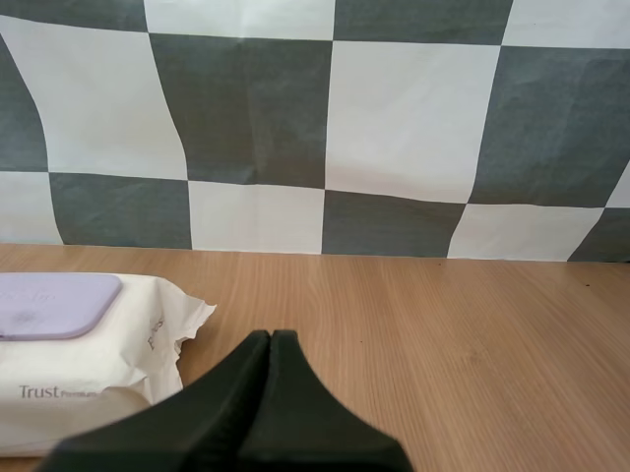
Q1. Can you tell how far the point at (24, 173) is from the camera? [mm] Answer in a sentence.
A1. From the viewpoint of this photo, the point at (24, 173) is 416 millimetres away.

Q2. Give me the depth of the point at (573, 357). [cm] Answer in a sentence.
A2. The point at (573, 357) lies at roughly 34.4 centimetres from the camera.

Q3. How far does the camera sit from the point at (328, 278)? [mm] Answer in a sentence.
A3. The depth of the point at (328, 278) is 420 millimetres.

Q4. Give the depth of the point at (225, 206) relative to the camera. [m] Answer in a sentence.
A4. Seen from the camera, the point at (225, 206) lies at a depth of 0.439 metres.

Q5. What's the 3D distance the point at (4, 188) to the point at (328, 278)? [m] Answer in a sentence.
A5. The estimated distance from the point at (328, 278) to the point at (4, 188) is 0.375 metres.

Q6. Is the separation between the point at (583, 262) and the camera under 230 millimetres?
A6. No.

